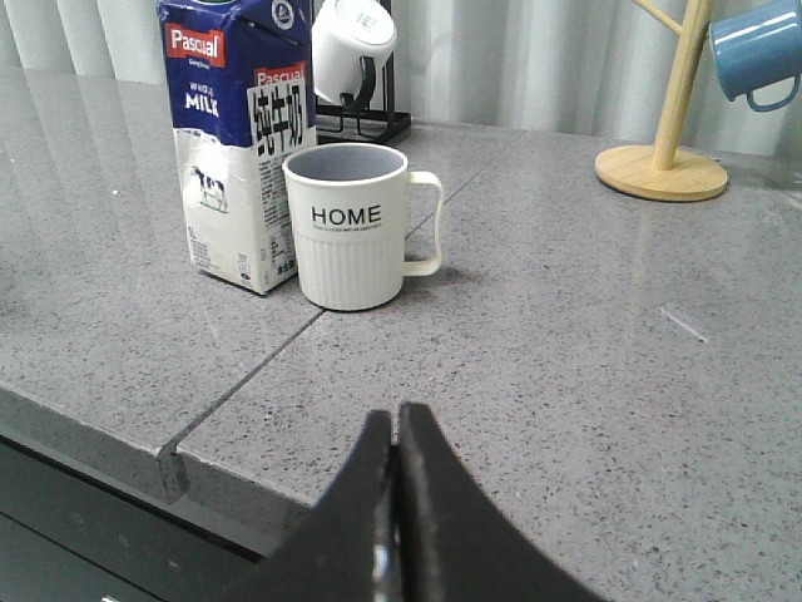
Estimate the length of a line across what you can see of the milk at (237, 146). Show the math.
Actual size ≈ 9.3 cm
Opposite edges: (176, 148), (315, 144)
Size in pixels = √((315 - 176)² + (148 - 144)²) = 139 px
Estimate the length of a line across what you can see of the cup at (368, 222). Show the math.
Actual size ≈ 11.6 cm
Opposite edges: (357, 143), (381, 304)
Size in pixels = √((381 - 357)² + (304 - 143)²) = 163 px
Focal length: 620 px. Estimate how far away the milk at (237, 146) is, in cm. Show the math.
Distance from the camera = focal length × actual size / size in pixels = 620 × 9.3 / 139 = 41.5 cm
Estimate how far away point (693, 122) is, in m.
0.720
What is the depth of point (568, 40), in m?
0.735
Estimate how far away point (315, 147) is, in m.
0.436
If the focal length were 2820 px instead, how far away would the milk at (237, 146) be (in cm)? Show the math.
Distance from the camera = focal length × actual size / size in pixels = 2820 × 9.3 / 139 = 188.7 cm
